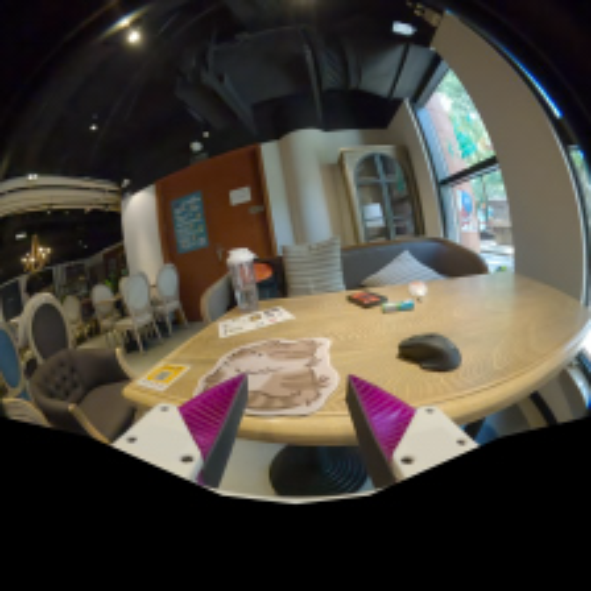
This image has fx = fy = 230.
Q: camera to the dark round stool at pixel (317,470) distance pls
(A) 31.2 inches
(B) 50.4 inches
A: A
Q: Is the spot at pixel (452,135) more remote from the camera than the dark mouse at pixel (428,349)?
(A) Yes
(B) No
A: A
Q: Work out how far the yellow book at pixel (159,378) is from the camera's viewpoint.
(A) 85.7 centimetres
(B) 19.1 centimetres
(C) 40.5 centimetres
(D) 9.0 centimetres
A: C
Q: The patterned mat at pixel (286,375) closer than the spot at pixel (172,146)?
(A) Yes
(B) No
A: A
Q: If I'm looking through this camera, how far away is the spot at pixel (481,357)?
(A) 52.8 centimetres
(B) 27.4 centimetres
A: B
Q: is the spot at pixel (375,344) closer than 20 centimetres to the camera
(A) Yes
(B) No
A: B
